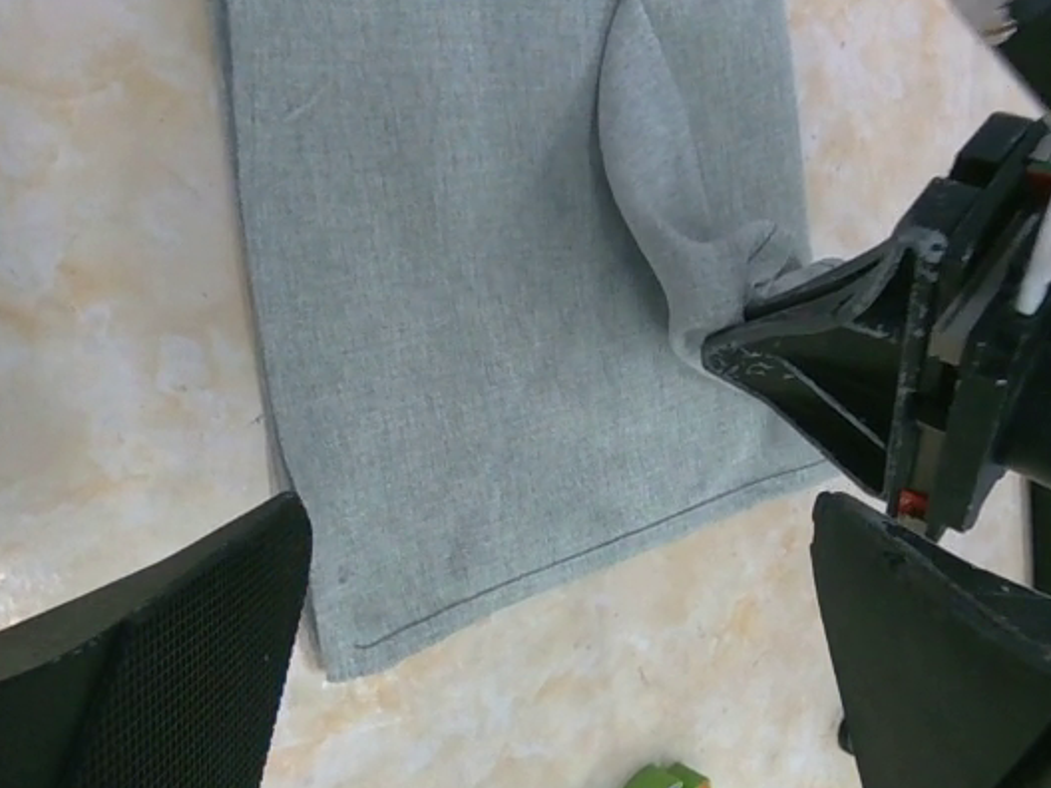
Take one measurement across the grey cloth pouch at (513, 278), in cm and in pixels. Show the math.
True size ≈ 19.1 cm
Endpoints: (257, 305), (803, 248)
Size in the image = sqrt((803 - 257)^2 + (305 - 248)^2) = 549 px
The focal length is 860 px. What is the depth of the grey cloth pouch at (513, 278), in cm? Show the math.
Depth = focal length * true size / size in the image = 860 * 19.1 / 549 = 29.9 cm
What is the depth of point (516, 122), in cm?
31.5
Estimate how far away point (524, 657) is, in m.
0.334
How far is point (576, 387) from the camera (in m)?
0.341
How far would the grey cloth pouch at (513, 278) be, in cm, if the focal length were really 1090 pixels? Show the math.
Depth = focal length * true size / size in the image = 1090 * 19.1 / 549 = 37.9 cm
